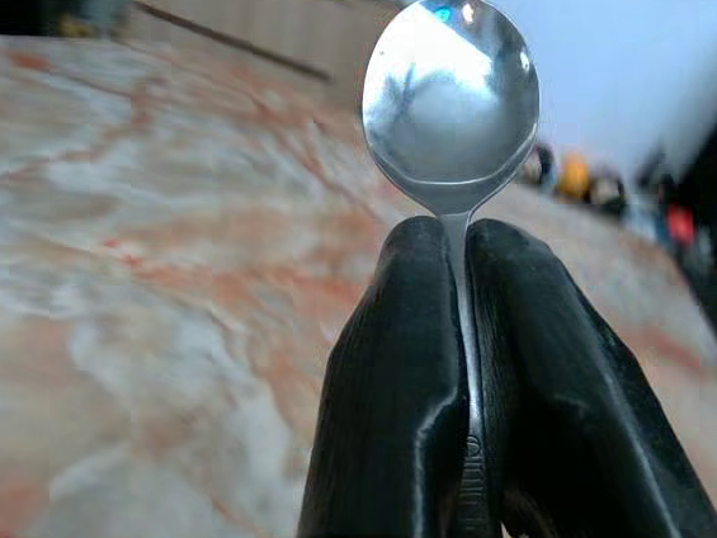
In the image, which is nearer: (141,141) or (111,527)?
(111,527)

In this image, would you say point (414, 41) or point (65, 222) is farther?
point (65, 222)

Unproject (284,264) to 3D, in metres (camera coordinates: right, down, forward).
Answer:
(-0.050, -0.003, 0.349)

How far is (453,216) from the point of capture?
0.11 metres

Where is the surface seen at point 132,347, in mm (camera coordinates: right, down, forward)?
(-106, 37, 243)

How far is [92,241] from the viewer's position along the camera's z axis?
0.998 ft

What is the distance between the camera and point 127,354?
23.8cm

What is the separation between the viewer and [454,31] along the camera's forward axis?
0.12m

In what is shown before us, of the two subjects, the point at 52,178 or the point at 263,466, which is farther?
the point at 52,178

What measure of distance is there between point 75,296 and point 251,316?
8.8 cm

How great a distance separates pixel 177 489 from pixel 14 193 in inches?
9.33

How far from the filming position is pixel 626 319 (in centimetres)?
45.0

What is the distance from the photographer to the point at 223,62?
834mm

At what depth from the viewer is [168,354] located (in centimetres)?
24.6

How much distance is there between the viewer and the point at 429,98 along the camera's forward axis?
4.60 inches

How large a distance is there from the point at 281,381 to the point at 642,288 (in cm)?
44.3

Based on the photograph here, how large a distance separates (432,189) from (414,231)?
0.03 m

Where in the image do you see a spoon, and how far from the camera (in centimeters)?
(451,102), 11.6 centimeters
